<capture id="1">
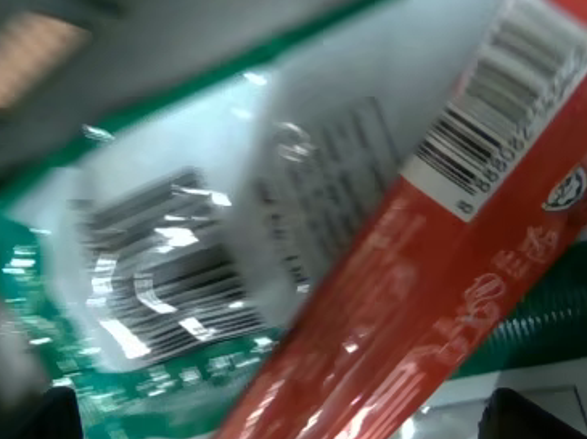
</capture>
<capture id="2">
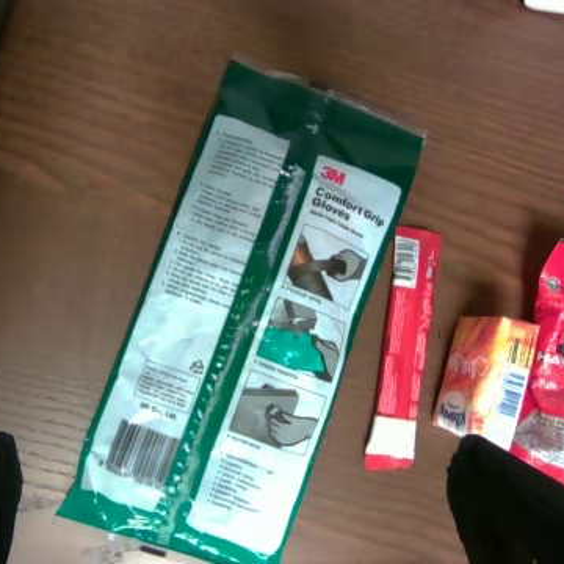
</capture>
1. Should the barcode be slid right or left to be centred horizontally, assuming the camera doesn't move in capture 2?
Right.
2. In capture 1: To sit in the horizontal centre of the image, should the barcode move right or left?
Left.
